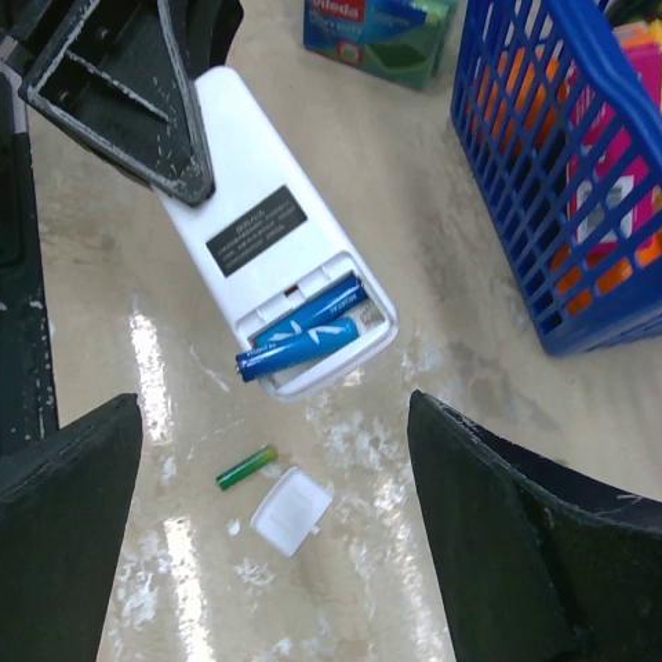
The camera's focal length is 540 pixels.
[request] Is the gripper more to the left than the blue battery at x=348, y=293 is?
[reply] Yes.
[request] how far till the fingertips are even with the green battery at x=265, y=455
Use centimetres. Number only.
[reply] 9.1
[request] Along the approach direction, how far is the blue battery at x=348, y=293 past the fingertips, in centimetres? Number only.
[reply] 4.9
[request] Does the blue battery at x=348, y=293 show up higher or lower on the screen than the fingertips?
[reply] Higher.
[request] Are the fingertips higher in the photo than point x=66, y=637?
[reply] Yes.
